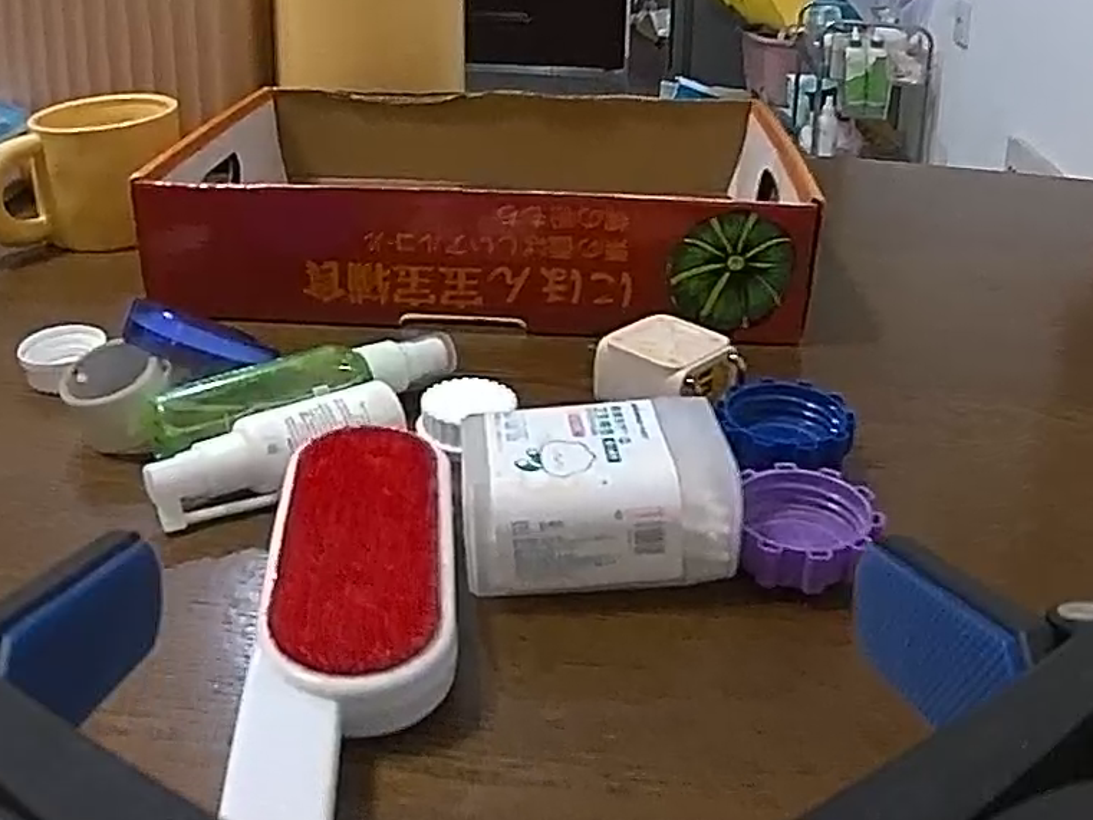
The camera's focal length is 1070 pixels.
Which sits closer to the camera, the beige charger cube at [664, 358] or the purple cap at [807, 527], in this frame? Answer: purple cap
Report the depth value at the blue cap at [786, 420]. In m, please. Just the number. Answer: 0.402
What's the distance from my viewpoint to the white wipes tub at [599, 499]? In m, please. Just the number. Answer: 0.306
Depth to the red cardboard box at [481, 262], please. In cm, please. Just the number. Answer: 48.8
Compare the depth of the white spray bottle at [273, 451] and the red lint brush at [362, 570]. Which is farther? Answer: white spray bottle
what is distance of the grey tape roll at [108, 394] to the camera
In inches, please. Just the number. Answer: 16.1
